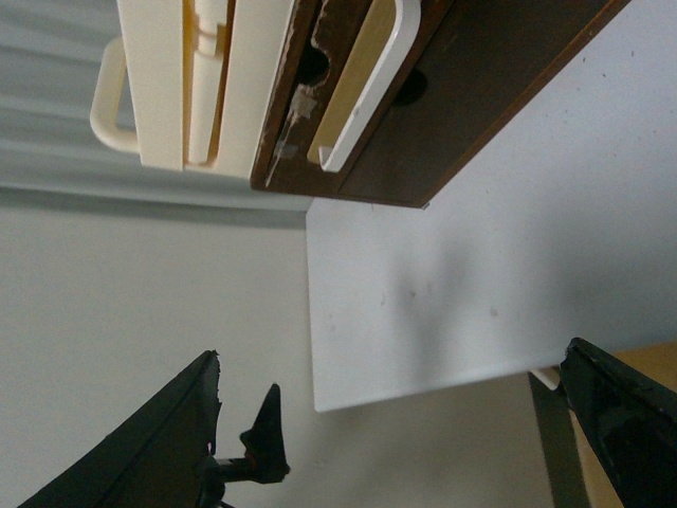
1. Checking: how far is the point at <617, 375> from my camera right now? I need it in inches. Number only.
3.2
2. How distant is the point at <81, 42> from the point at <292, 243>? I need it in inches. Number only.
21.2
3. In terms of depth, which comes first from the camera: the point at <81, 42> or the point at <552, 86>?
point at <552, 86>
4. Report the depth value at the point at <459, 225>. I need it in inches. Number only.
17.6
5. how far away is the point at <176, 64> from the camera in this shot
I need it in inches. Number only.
11.4
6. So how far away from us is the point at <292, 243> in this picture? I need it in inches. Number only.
38.3
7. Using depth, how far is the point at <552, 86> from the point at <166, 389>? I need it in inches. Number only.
14.6
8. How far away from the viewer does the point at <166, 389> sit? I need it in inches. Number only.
3.3
